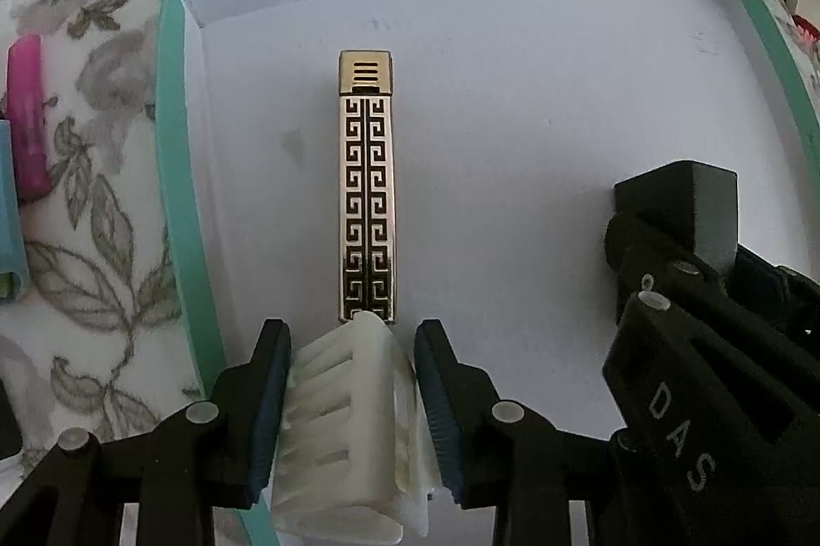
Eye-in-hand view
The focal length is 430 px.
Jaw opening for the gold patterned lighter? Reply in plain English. Looks like 1.4 cm.
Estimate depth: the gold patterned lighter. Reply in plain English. The depth is 11.4 cm.
